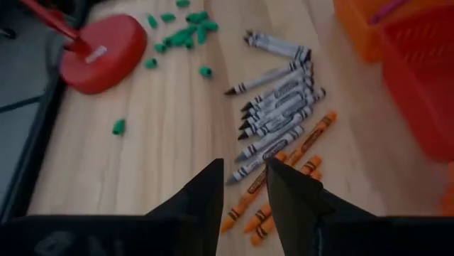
Q1. Which side of centre, left or right, is the only one the part of the orange basket at [355, 11] is absent from?
[A] right
[B] left
A1. B

Q2. If you kept only the pixel columns with index below width / 2, would the orange crayon at [311, 166] still be visible?
[A] no
[B] yes
A2. A

